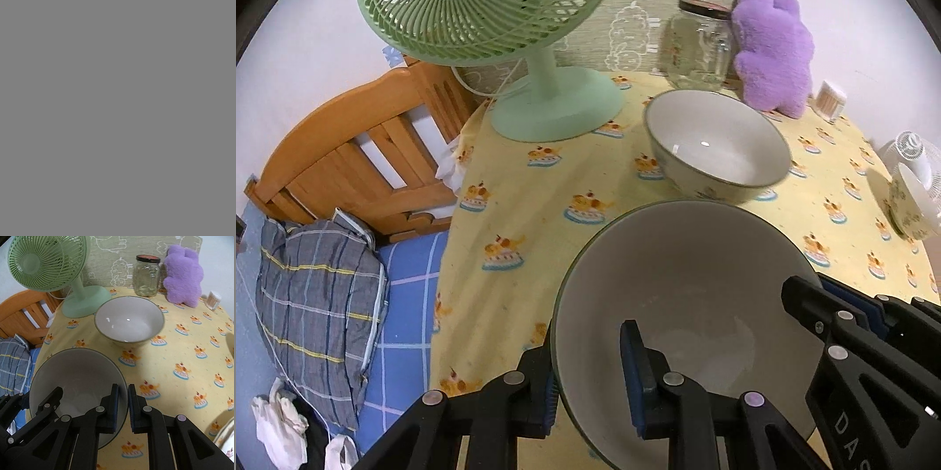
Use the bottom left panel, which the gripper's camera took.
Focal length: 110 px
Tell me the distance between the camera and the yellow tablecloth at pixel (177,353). Around 21.5 cm.
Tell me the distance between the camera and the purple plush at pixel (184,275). Around 21.8 cm.
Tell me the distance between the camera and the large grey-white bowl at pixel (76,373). Around 14.5 cm.
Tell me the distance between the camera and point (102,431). Around 6.3 cm.
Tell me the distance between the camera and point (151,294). Around 31.1 cm.
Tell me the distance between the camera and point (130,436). Around 14.7 cm.
